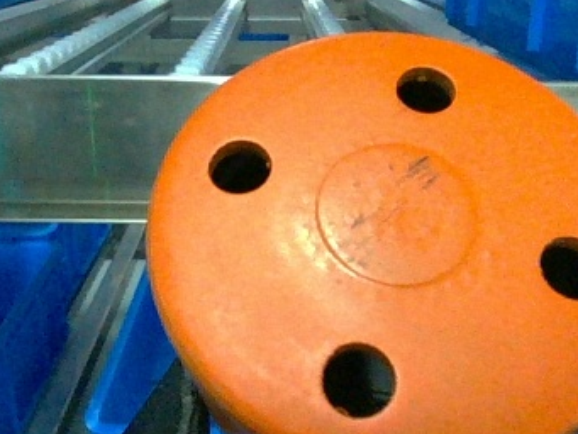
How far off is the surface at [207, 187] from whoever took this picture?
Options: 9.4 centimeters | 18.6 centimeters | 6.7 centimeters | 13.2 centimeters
6.7 centimeters
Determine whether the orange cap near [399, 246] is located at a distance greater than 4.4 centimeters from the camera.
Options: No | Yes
Yes
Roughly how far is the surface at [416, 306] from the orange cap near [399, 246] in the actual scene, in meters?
0.006 meters
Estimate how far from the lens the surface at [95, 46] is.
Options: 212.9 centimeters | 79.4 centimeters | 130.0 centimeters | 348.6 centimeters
79.4 centimeters
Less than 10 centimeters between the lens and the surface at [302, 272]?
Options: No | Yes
Yes
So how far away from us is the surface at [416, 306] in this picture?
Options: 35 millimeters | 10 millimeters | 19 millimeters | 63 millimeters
63 millimeters
